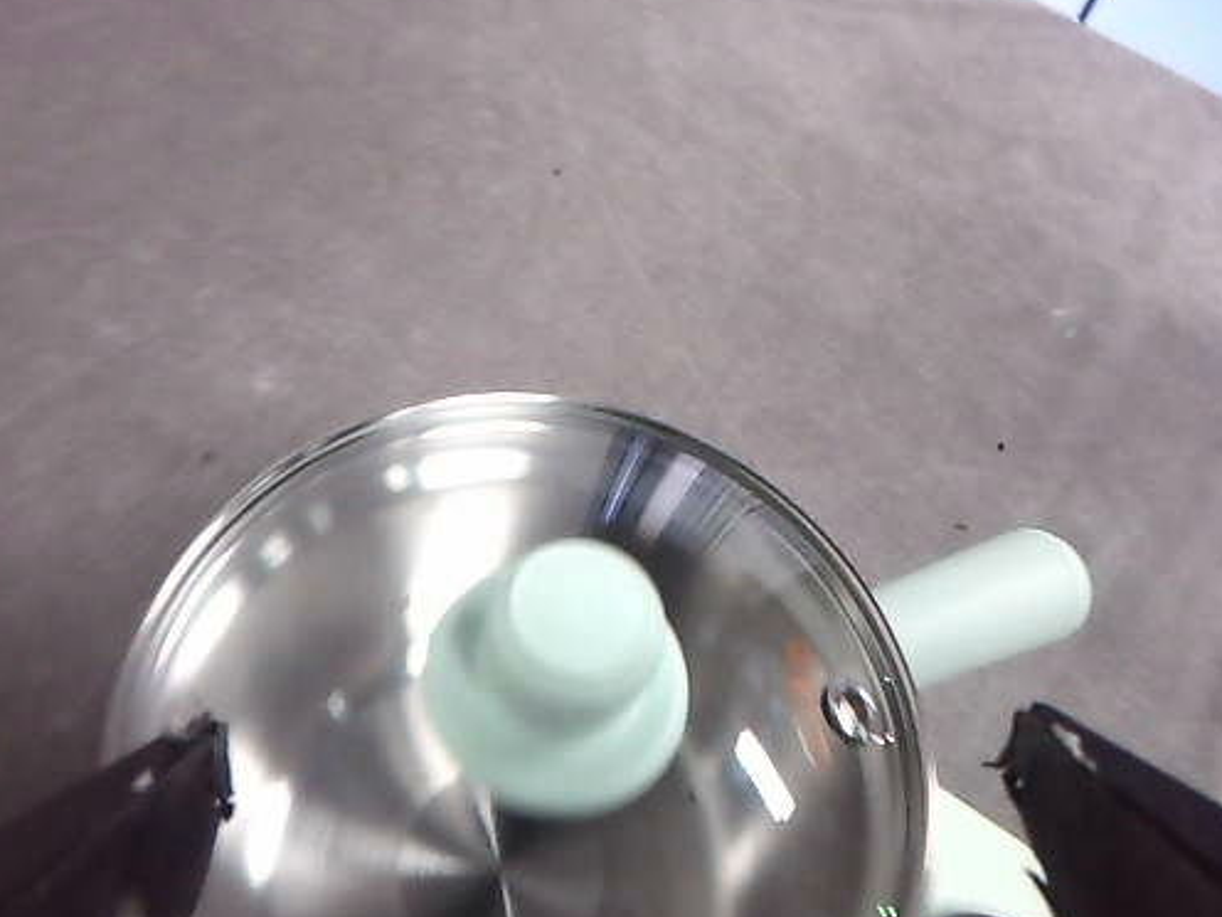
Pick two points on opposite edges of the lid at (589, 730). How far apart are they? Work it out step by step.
Physical size ~ 15.7 cm
Edge pixels: (109, 730), (915, 730)
Apparent size = 915 - 109 = 806 px
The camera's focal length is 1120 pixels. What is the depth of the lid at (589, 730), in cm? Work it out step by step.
Depth = focal length * physical size / apparent size = 1120 * 15.7 / 806 = 21.8 cm
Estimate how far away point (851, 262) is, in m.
0.541
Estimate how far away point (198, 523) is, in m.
0.393
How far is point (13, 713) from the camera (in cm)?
34.4
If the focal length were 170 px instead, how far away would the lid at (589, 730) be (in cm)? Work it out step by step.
Depth = focal length * physical size / apparent size = 170 * 15.7 / 806 = 3.3 cm
